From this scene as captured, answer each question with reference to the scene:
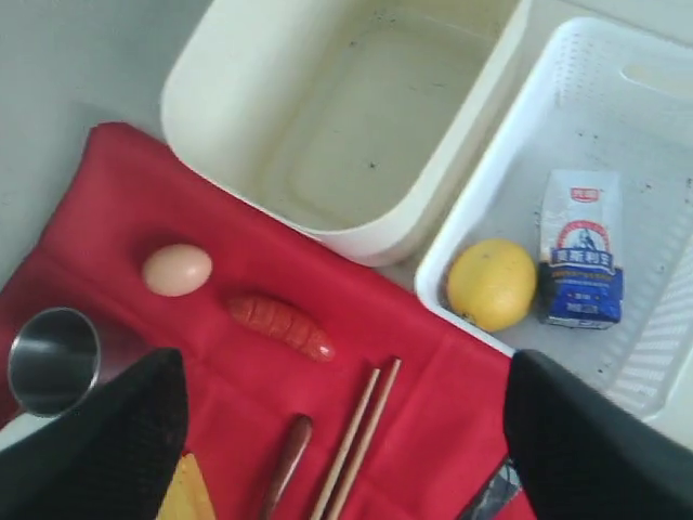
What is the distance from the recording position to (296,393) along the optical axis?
41.5cm

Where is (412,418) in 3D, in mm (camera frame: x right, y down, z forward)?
(49, 131, 390)

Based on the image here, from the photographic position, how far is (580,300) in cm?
34.0

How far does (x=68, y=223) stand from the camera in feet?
1.611

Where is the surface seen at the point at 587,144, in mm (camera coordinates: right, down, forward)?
(185, -72, 410)

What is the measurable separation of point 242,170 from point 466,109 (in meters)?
0.204

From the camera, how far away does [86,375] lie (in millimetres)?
458

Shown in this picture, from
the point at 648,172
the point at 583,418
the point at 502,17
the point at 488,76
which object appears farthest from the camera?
the point at 502,17

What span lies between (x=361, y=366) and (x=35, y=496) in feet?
1.158

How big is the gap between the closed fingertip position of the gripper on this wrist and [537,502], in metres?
0.043

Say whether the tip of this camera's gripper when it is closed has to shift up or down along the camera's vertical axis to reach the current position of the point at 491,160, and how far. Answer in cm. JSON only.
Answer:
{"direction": "up", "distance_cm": 8.3}

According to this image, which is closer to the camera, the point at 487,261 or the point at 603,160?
the point at 487,261

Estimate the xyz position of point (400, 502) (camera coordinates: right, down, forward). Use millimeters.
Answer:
(39, 186, 380)

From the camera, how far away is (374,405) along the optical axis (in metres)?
0.398

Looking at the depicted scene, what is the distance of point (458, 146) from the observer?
352 millimetres

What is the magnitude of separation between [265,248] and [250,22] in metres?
0.174

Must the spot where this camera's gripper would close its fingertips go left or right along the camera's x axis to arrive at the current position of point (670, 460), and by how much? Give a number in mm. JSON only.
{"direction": "right", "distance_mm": 44}

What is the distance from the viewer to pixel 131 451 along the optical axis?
0.083m

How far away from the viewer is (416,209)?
33.3cm

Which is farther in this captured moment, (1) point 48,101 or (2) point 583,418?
(1) point 48,101

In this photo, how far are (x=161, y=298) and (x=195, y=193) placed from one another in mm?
95

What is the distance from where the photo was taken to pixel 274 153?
0.467m

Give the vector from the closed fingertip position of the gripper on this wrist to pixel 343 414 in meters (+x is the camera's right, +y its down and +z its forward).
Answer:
(-0.002, 0.099, 0.283)

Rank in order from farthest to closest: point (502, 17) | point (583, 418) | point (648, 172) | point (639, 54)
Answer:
1. point (502, 17)
2. point (648, 172)
3. point (639, 54)
4. point (583, 418)

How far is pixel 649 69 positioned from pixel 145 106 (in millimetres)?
427

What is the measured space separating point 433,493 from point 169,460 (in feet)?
1.064

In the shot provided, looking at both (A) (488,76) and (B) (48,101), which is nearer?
(A) (488,76)
